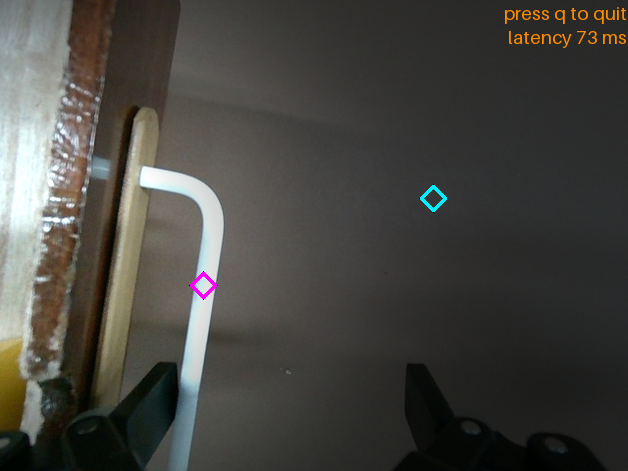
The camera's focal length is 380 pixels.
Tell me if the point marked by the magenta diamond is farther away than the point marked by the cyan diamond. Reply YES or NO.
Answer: NO.
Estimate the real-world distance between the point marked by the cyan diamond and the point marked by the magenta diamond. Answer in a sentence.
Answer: The distance separating the point marked by the cyan diamond and the point marked by the magenta diamond is roughly 22.3 cm.
